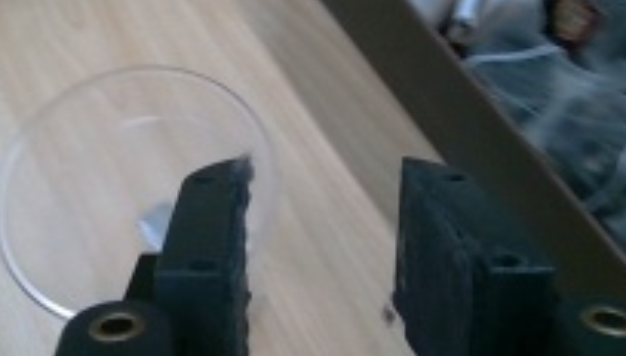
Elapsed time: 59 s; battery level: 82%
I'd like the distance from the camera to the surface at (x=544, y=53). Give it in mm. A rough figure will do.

Somewhere near 212 millimeters.

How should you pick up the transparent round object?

Grip it gently by the rim and keep it level, since it may be fragile or slippery.

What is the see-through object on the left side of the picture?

It is a clear round container, like a bowl or dish.

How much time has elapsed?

59 seconds

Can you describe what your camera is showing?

Two dark gripper jaws are held open above a light wood-grain surface, with a clear round container on the left and a brown-sided box holding items in clear plastic on the right.

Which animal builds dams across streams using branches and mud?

Beavers build dams from branches and mud.

